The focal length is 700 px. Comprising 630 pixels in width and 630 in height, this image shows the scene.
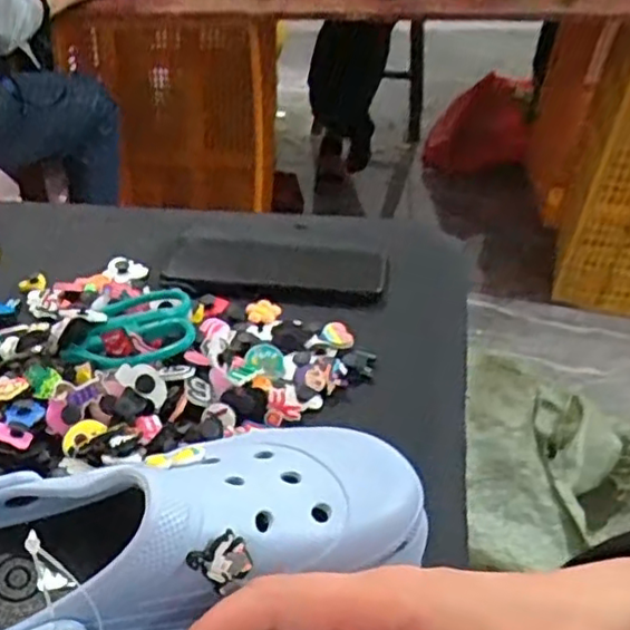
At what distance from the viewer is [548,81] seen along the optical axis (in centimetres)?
243.4

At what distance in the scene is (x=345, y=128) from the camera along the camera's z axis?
273.0cm

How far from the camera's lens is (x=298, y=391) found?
0.441 metres

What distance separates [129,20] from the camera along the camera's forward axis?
69.14 inches

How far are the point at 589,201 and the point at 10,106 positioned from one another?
4.299 ft

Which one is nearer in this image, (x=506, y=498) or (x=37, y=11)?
(x=506, y=498)

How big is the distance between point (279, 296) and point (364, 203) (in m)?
1.946

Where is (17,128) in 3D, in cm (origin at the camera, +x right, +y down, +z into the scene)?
(-61.7, -37.9, 146.0)

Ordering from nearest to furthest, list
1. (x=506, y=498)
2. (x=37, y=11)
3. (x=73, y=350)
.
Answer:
(x=73, y=350), (x=506, y=498), (x=37, y=11)

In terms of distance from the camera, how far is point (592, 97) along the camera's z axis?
8.265 ft

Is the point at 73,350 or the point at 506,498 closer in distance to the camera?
the point at 73,350

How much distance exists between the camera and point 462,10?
1.610 metres

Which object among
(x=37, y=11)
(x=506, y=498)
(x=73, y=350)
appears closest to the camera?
(x=73, y=350)

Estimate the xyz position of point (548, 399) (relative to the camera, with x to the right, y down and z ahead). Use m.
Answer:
(0.294, 0.119, 0.986)

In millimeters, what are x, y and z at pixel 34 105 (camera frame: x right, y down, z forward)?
(-590, -430, 1491)

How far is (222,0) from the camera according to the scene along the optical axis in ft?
5.457

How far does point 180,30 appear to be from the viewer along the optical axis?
178.1cm

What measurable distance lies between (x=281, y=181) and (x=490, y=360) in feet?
3.795

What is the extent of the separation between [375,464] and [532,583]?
0.297ft

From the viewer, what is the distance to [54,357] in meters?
0.430

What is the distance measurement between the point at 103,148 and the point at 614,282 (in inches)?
50.03

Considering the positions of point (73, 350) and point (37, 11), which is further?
point (37, 11)

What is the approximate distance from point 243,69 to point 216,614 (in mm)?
1779
